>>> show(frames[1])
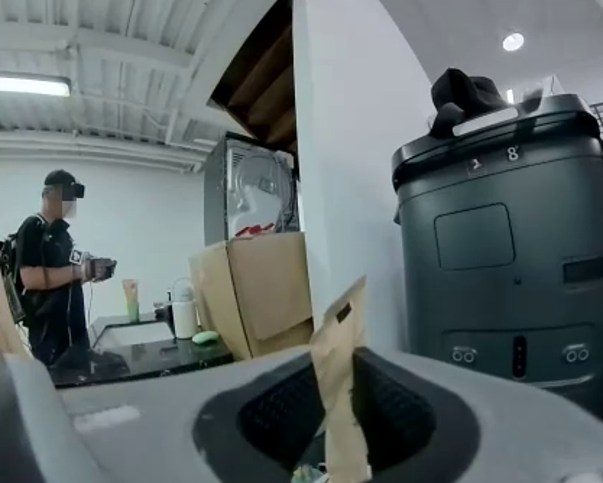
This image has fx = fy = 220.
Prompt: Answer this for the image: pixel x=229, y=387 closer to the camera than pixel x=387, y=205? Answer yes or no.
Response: Yes

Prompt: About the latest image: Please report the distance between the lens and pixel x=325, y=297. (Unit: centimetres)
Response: Around 58.7 cm

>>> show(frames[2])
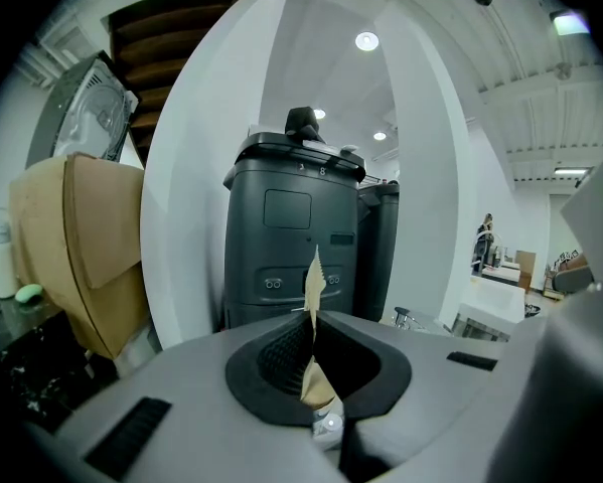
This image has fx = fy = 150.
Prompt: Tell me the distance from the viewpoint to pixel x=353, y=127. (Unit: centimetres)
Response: Around 530.2 cm

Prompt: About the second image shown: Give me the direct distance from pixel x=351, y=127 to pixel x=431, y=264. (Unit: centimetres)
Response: Around 714.3 cm

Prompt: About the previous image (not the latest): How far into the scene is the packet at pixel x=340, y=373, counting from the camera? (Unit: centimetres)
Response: Around 9.2 cm

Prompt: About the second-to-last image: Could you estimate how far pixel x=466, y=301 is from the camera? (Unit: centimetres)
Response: Around 37.0 cm

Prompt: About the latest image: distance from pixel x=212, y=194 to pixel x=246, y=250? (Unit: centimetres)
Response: Around 43.8 cm

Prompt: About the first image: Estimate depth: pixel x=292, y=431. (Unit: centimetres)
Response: Around 7.2 cm

